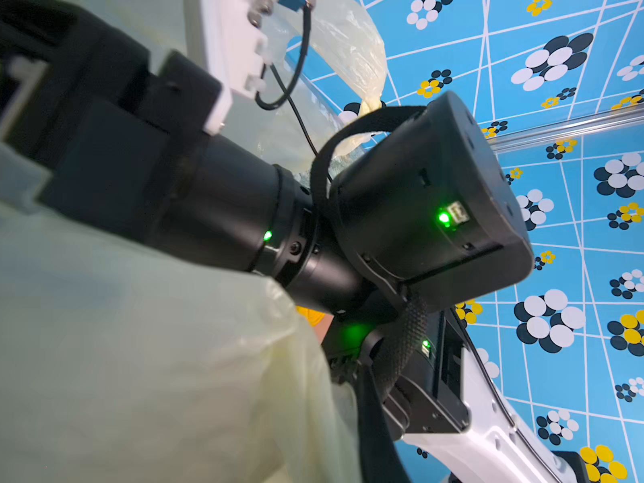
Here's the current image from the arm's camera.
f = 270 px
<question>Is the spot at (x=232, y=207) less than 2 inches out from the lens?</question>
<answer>Nope</answer>
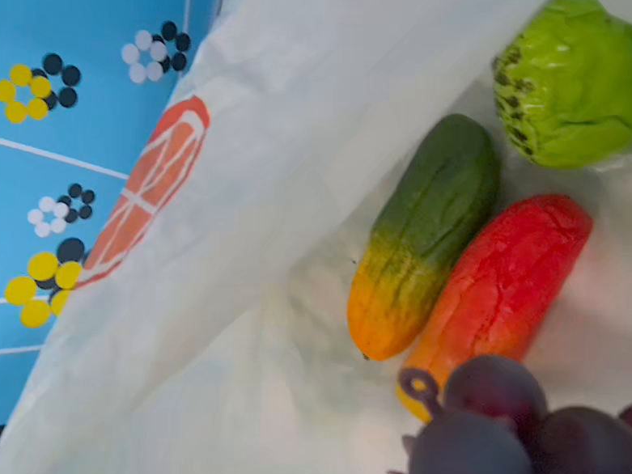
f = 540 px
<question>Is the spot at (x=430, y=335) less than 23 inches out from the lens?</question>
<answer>Yep</answer>
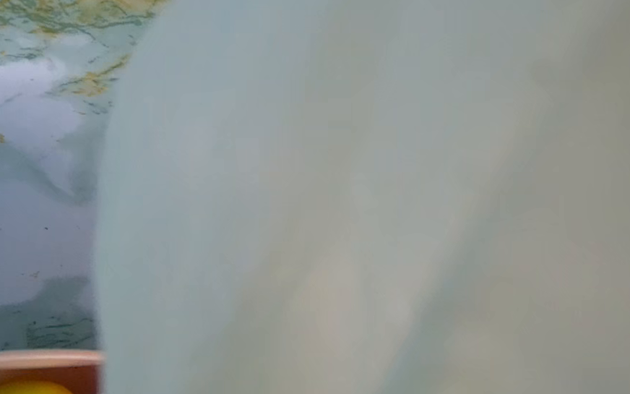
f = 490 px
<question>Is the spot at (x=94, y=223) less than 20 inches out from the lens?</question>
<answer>Yep</answer>
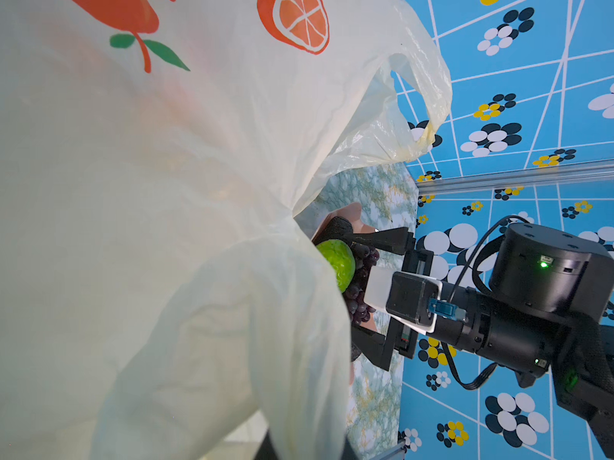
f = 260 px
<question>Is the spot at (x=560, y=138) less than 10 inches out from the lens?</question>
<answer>Nope</answer>
